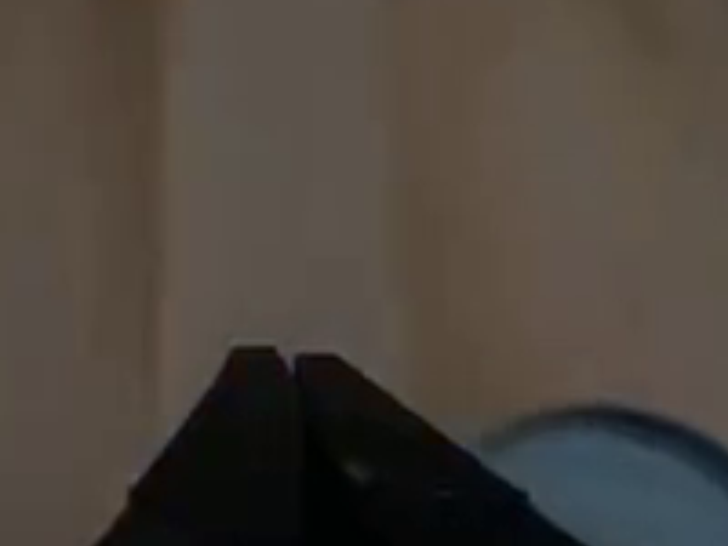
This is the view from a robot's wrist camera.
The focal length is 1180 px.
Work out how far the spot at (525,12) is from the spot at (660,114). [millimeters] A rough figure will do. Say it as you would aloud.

thirty-seven millimetres

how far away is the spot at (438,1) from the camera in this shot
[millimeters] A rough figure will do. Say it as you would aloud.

two hundred forty-four millimetres

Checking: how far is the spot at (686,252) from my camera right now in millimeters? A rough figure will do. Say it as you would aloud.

two hundred fifty-five millimetres

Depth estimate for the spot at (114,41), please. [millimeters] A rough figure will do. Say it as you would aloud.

two hundred five millimetres

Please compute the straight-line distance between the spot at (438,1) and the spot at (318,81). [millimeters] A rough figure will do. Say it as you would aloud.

thirty-seven millimetres

